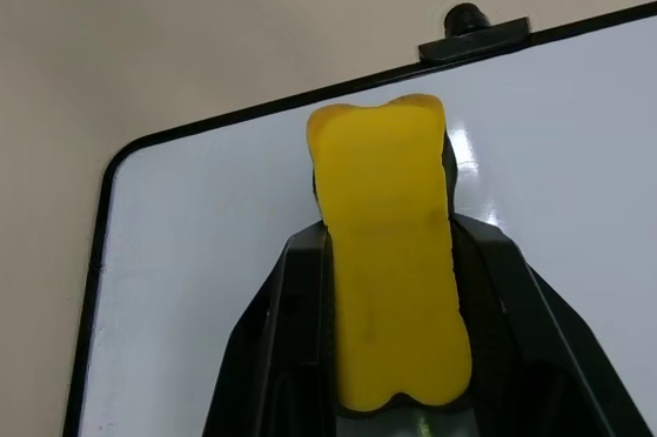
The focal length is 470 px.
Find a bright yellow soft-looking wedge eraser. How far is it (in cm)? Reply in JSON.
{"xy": [402, 340], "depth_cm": 8.1}
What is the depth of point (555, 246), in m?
0.105
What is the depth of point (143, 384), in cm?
10.7
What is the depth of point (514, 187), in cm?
11.2
